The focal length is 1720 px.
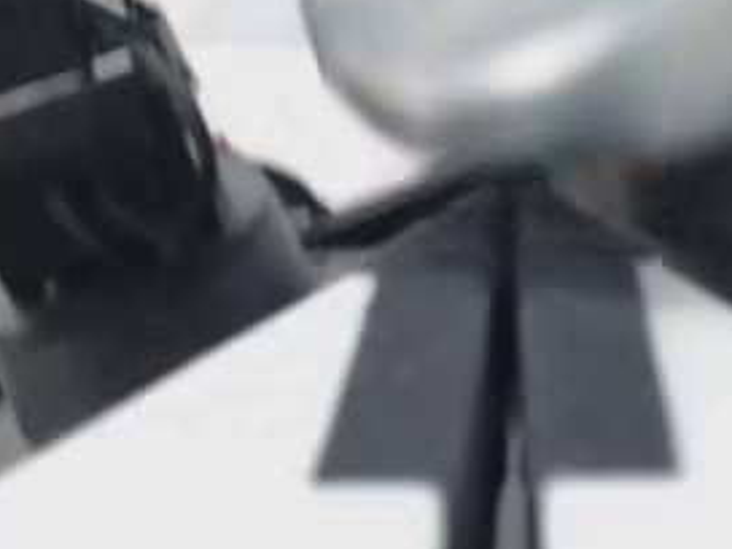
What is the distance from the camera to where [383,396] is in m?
0.08

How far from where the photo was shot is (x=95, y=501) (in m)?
0.07

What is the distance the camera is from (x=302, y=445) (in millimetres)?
77

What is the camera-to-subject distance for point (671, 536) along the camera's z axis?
0.07 m

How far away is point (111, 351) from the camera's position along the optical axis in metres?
0.59

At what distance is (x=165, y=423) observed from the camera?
0.260 feet
